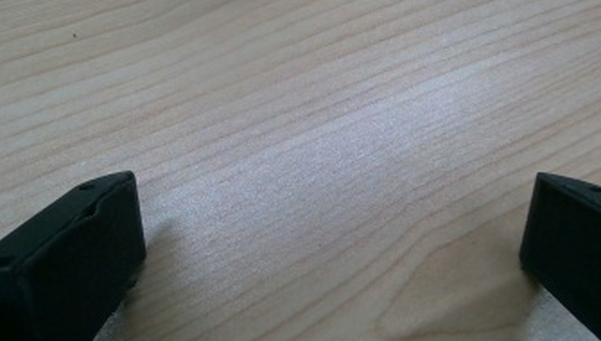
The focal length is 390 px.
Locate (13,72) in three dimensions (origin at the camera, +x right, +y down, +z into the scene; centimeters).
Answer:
(-9.1, -3.1, 12.0)

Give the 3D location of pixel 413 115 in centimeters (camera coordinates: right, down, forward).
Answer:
(3.3, -1.6, 11.6)

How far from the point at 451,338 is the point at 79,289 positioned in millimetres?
78

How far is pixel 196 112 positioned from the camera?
0.115 m

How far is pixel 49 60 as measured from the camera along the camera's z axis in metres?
0.122

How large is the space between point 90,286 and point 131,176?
24mm

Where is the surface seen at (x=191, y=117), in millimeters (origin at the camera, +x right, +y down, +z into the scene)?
(-32, -16, 114)

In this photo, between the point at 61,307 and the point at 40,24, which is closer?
the point at 61,307

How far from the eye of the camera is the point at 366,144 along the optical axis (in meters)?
0.112

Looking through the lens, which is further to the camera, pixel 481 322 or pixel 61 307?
pixel 481 322

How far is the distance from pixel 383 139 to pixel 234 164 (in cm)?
4.3

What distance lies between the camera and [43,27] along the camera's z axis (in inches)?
5.05

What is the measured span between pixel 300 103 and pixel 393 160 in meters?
0.032

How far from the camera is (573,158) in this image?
0.363ft

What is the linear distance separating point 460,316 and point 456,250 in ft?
0.052

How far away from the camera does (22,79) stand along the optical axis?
119 millimetres

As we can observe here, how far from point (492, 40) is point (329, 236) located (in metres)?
0.087

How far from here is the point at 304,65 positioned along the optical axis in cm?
12.3

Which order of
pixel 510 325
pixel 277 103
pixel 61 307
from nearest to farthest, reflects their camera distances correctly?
pixel 61 307
pixel 510 325
pixel 277 103

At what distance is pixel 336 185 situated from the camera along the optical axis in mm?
106

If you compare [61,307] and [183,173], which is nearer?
[61,307]

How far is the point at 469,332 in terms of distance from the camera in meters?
0.091

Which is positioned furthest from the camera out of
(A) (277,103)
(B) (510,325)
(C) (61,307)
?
(A) (277,103)
